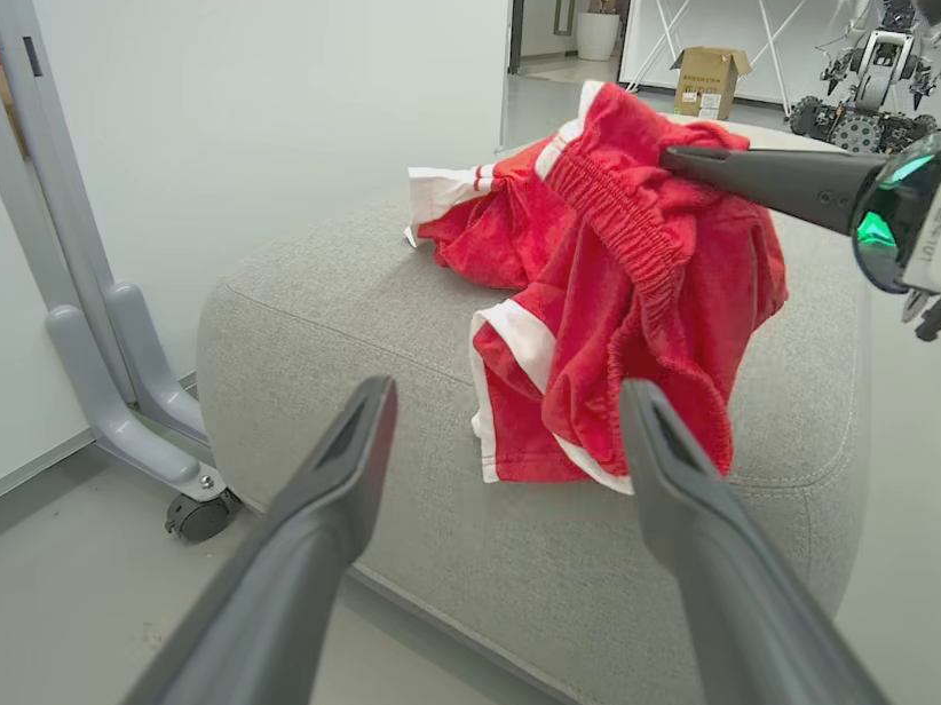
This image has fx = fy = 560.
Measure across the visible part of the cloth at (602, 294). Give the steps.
Physical size: about 15.7 cm
Edges: (470, 334), (777, 242)
Size in the image = sqrt((777 - 470)^2 + (334 - 242)^2) = 320 px
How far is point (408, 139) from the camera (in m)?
1.070
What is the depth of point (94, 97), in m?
0.588
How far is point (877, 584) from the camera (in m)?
0.674
